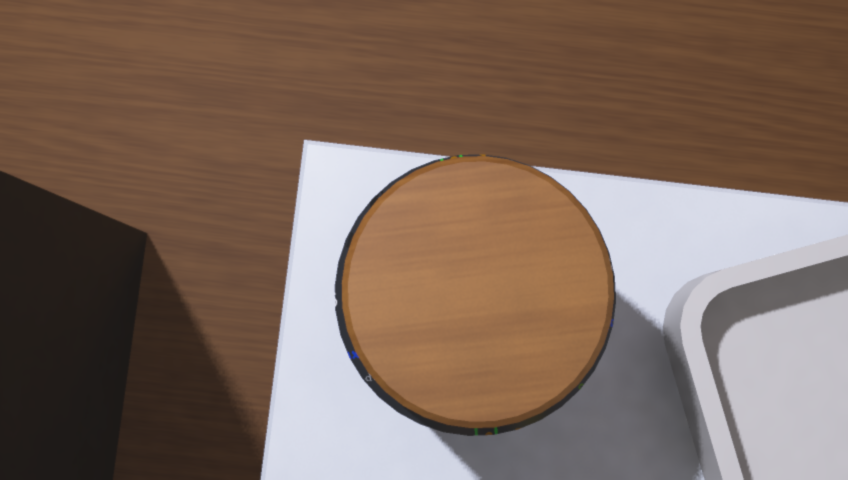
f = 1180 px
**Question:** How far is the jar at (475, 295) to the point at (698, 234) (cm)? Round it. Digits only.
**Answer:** 17

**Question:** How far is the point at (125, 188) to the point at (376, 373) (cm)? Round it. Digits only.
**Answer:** 98

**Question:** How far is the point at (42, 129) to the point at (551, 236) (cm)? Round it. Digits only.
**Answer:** 104

